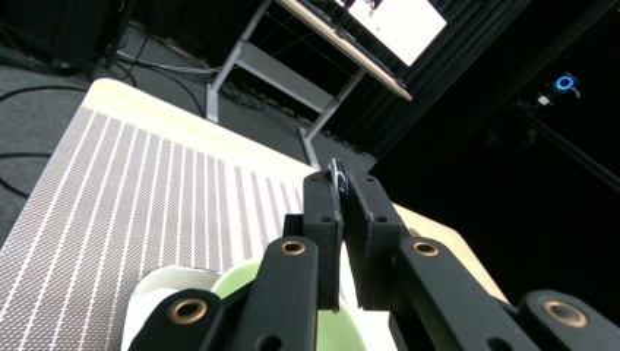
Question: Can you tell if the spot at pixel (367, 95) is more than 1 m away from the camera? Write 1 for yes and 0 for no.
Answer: 1

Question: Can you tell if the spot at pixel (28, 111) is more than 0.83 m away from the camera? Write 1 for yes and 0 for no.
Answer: 1

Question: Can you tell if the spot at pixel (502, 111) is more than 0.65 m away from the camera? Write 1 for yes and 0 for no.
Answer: 1

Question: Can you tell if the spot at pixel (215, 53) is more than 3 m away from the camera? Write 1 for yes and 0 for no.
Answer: 0

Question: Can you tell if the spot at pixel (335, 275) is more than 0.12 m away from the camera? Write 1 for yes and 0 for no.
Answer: 0

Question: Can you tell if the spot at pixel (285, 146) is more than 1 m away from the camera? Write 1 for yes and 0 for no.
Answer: 1

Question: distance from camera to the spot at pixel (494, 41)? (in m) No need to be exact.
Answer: About 1.4 m

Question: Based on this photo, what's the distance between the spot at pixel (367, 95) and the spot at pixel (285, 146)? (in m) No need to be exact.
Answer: About 0.9 m

